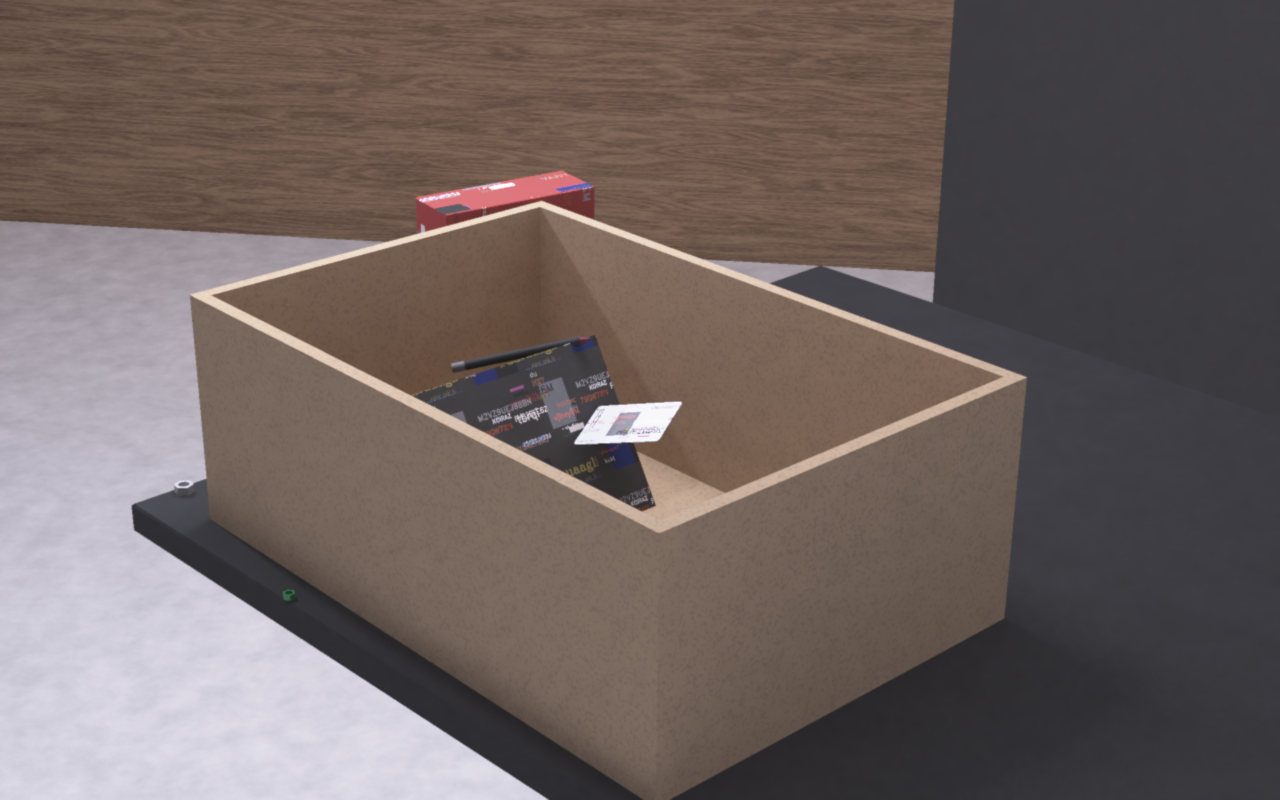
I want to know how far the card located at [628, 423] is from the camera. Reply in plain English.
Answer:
169 cm from the camera.
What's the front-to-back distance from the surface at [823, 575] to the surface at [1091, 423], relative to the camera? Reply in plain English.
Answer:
Roughly 56 cm farther from the camera.
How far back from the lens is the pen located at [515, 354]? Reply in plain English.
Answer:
Somewhere near 173 cm.
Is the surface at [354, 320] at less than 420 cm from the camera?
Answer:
Yes
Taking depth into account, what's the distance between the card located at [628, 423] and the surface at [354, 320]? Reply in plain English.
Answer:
It's about 31 cm.
